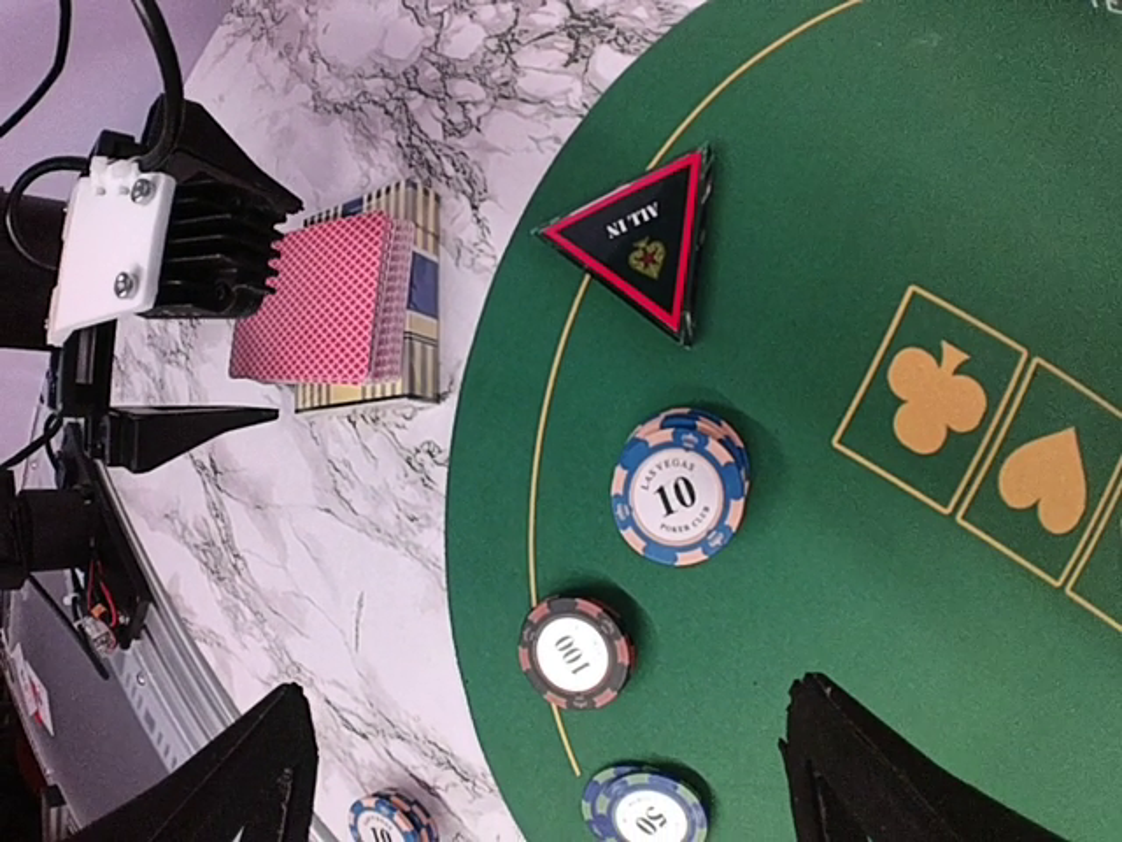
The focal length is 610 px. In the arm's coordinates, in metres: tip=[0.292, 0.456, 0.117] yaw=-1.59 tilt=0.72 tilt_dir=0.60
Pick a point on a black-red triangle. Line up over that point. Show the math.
Black-red triangle: pixel (637, 237)
Where the gripper would land: (692, 609)
Error right in the picture ~ -0.011 m
Error up in the picture ~ 0.119 m
Picture right, in the arm's axes = (cos(yaw), sin(yaw)) = (cos(-1.59), sin(-1.59)) = (-0.019, -1.000)
Picture up, in the arm's axes = (-sin(yaw), cos(yaw)) = (1.000, -0.019)
Move = error right * picture right + error up * picture up = -0.011 * (-0.019, -1.000) + 0.119 * (1.000, -0.019) = (0.119, 0.009) m
New position = tip + move = (0.292, 0.456) + (0.119, 0.009) = (0.411, 0.465) m
Distance to move = sqrt(0.119**2 + 0.009**2) = 0.119 m
Already lined up (within 0.02 m)? 0.119 >= 0.02, so no
